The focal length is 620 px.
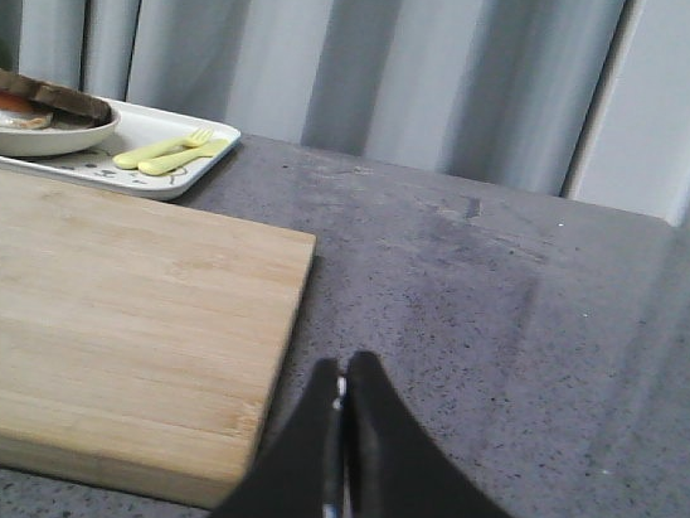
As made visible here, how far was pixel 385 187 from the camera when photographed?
25.66 inches

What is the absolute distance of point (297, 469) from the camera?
7.7 centimetres

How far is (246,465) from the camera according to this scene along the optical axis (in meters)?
0.221

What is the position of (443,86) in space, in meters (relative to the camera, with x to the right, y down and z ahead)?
(0.119, -0.207, 0.739)

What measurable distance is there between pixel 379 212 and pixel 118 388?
1.179 ft

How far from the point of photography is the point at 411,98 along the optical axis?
75.5 cm

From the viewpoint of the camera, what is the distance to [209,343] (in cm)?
28.3

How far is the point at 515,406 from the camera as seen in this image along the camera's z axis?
0.317 m

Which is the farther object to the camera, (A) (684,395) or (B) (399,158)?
(B) (399,158)

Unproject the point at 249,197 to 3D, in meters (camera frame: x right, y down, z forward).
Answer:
(-0.082, -0.053, 0.533)

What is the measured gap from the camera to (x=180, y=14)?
2.380 feet

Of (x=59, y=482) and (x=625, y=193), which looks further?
(x=625, y=193)

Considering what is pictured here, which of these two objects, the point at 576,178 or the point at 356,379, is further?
the point at 576,178

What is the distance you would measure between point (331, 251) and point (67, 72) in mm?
487

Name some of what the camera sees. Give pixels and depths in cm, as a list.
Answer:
- sandwich [4, 96]: 51.5 cm

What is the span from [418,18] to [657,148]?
318 mm

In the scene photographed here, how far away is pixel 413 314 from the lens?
1.278 ft

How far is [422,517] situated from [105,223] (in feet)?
1.160
